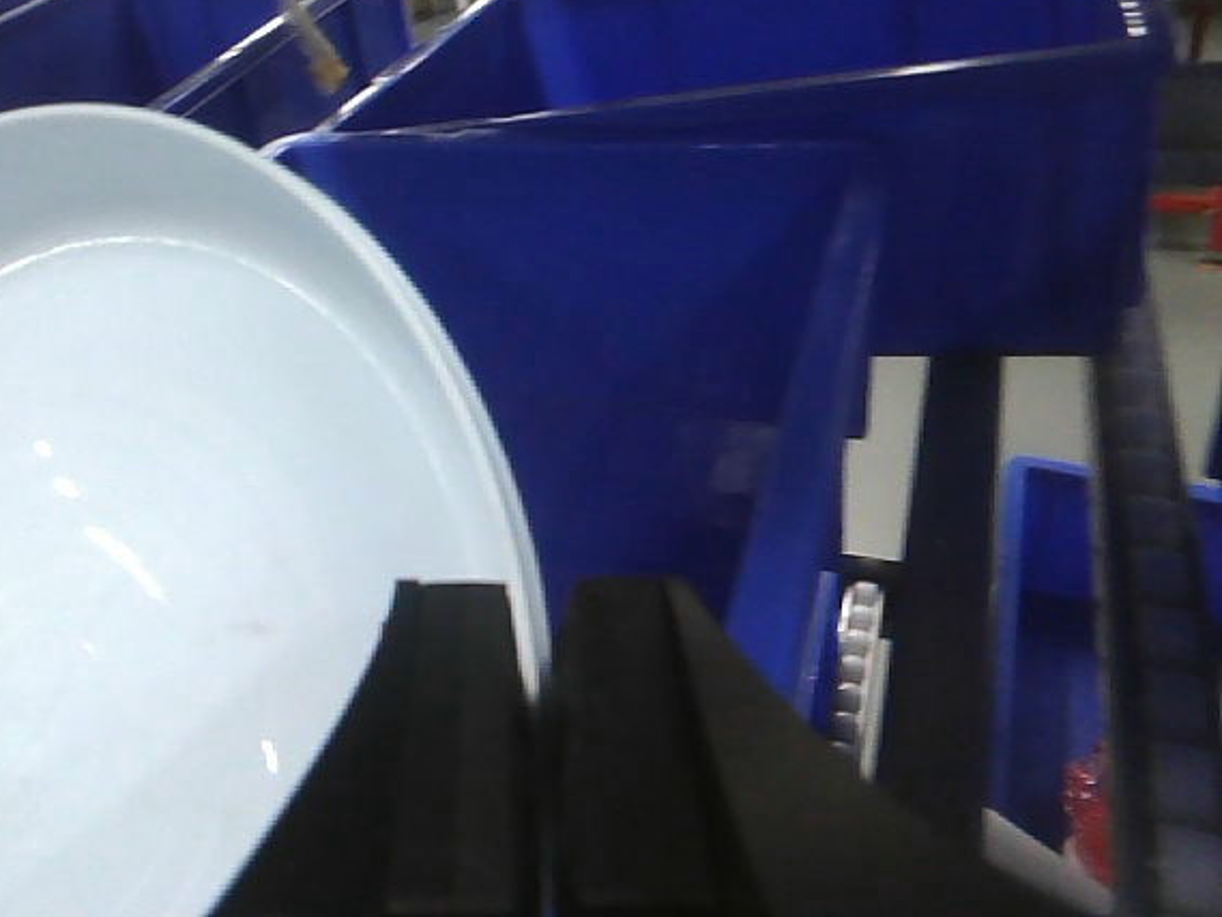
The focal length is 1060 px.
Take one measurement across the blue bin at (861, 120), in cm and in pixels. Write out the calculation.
Real size ≈ 46.2 cm
Edge pixels: (333, 128), (1152, 117)
Apparent size = sqrt((1152 - 333)^2 + (128 - 117)^2) = 819 px
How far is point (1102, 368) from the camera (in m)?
0.632
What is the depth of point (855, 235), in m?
0.447
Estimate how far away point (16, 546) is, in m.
0.169
